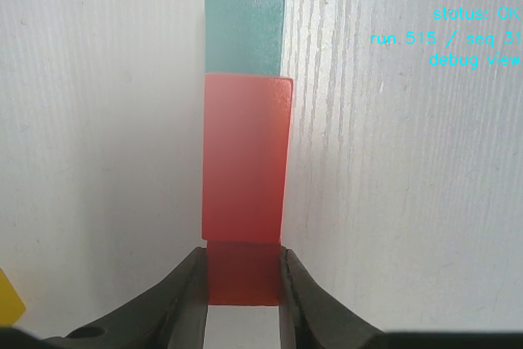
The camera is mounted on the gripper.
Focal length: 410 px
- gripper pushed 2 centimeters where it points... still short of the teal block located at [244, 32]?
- yes
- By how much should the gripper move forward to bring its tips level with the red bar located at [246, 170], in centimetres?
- Estimated 0.6 centimeters.
